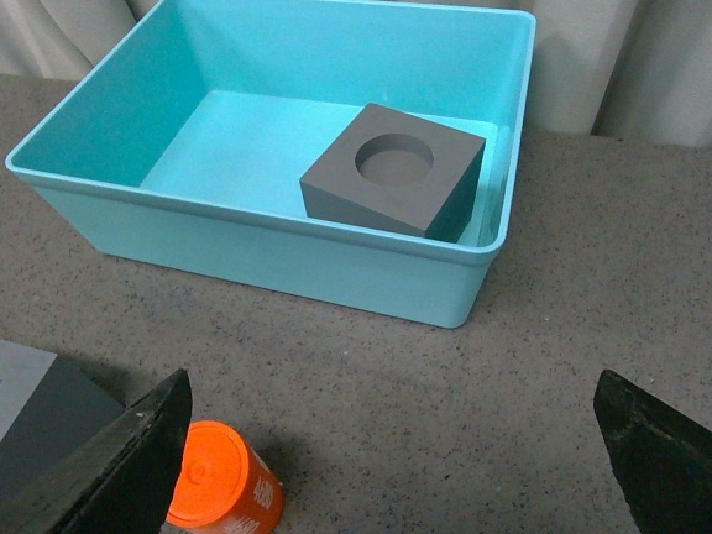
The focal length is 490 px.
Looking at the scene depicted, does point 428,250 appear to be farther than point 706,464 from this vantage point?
Yes

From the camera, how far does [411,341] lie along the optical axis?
330 millimetres

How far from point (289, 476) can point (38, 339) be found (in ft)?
0.717

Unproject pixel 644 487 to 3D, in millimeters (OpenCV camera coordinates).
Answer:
(50, 39, 86)

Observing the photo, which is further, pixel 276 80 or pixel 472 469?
pixel 276 80

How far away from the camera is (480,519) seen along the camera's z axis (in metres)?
0.265

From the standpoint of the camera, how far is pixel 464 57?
410mm

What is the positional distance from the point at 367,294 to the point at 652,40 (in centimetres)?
31.5

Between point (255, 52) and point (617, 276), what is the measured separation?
0.367 m

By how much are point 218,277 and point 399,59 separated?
0.794 feet

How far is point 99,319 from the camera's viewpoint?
359 mm

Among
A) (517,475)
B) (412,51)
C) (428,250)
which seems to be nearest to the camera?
(428,250)

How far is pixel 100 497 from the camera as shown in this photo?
0.066 m

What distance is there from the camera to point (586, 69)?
39.5 cm

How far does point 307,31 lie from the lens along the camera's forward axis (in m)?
0.431

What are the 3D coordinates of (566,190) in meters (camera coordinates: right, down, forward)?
(0.170, -0.061, 0.401)

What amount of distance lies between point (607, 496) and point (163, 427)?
26.9cm

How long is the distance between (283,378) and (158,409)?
0.244 metres

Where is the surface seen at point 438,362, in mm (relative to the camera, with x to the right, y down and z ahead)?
(53, 62, 320)

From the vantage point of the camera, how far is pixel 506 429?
0.957ft

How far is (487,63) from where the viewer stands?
410mm

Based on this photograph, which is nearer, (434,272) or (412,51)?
(434,272)

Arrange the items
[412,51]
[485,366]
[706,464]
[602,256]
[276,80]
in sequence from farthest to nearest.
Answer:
1. [276,80]
2. [412,51]
3. [602,256]
4. [485,366]
5. [706,464]
